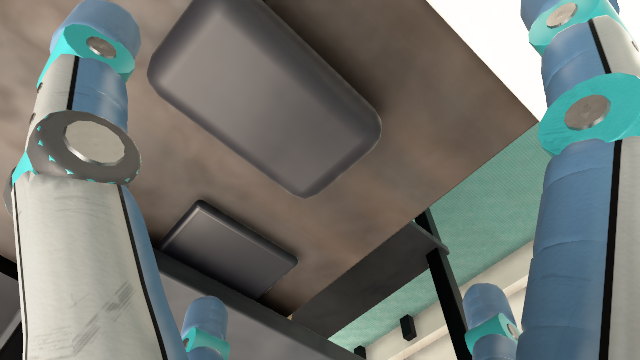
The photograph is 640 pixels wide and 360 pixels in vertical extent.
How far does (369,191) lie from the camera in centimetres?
23.4

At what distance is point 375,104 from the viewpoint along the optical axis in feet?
0.669

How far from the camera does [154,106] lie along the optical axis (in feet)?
0.669

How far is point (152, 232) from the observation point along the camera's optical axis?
0.250m

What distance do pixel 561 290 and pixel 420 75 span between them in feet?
0.533

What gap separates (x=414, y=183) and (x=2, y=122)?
21.7 cm

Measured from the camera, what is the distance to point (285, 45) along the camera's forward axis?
16.3 centimetres

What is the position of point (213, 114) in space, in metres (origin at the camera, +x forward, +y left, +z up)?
(0.176, 0.046, 0.028)

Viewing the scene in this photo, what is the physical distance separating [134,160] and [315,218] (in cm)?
18.3

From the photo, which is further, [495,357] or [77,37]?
[495,357]

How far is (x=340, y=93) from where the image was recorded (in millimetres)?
176

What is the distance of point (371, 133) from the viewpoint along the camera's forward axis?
184mm

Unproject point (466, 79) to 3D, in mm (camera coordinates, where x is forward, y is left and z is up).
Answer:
(197, -70, 48)

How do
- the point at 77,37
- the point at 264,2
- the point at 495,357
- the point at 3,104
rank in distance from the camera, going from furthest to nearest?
the point at 3,104
the point at 264,2
the point at 495,357
the point at 77,37

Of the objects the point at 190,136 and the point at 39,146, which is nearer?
the point at 39,146

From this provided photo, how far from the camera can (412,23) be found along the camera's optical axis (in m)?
0.182

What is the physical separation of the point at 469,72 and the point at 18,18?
0.204m

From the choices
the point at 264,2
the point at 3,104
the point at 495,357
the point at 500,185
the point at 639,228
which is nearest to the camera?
the point at 639,228

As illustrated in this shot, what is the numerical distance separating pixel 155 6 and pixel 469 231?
3.984 ft

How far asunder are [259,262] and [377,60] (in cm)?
13.9

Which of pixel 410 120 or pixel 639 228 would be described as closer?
pixel 639 228

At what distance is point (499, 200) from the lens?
1.182m

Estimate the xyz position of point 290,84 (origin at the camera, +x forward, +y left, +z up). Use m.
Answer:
(0.169, 0.012, 0.039)
